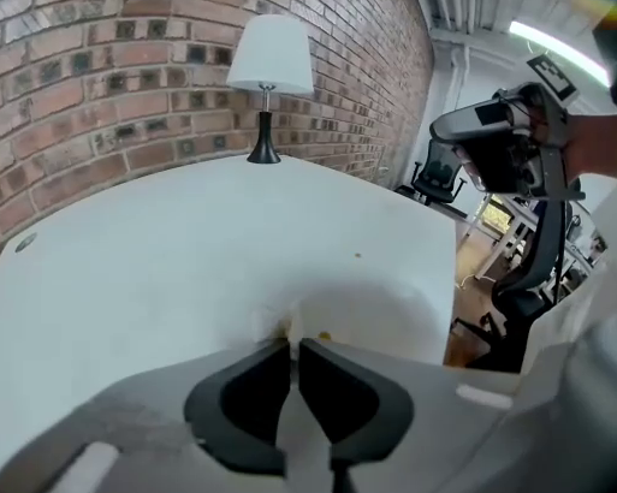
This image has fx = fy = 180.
Find out if the spot at (149, 171) is farther than 0.1 m from the camera
Answer:
Yes.
Not the pixel distance, the real one: how far is the spot at (423, 152) from the spot at (346, 306)? (in metres)
Answer:
~3.479 m.
ok so the spot at (346, 306) and the spot at (452, 272), which one is further away from the camera in this shot
Answer:
The spot at (452, 272).
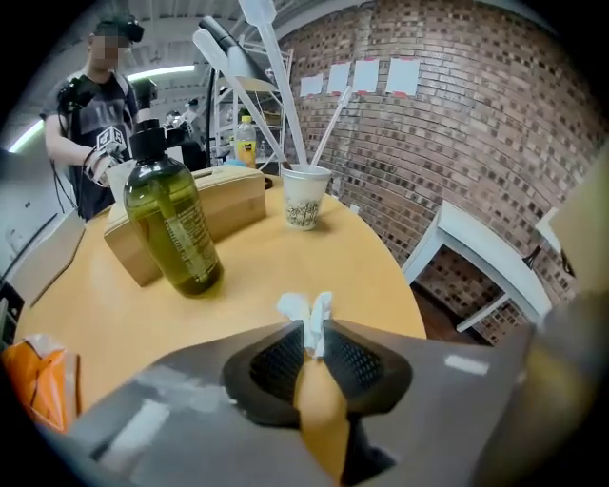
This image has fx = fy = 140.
Find out if the paper cup at (306, 198) is farther than 0.1 m from the camera
Answer:
Yes.
Not the pixel distance, the real one: how far is the paper cup at (306, 198) from the wooden box at (214, 205)? (in metres)
Answer:
~0.133 m.
ok so the spot at (347, 304) and the wooden box at (214, 205), which one is further away from the camera in this shot
Answer:
The wooden box at (214, 205).
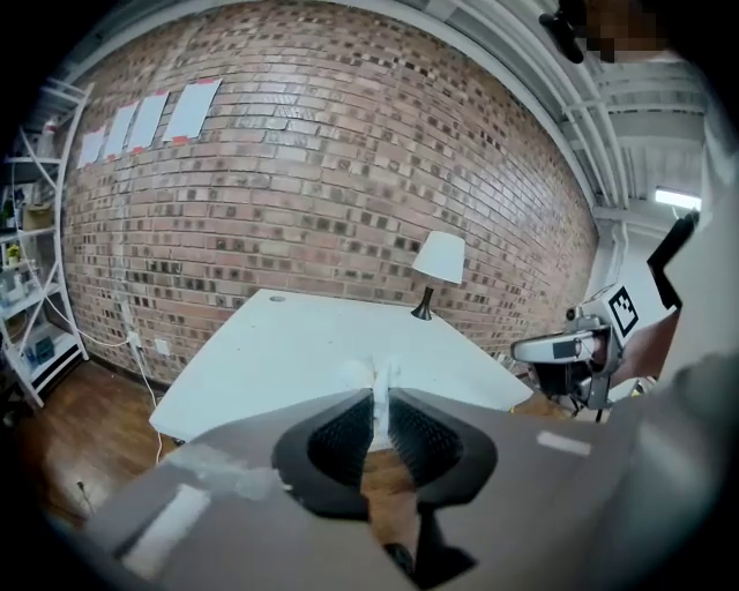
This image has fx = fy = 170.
Find out if the spot at (261, 199) is farther than 0.3 m from the camera
Answer:
Yes.
Not the pixel distance, the real one: how far is the spot at (495, 319) from the table at (290, 348)? (in metres)
Answer:
~1.299 m.
ok so the spot at (411, 328) and the spot at (312, 339), which one is further away from the camera in this shot
Answer:
The spot at (411, 328).
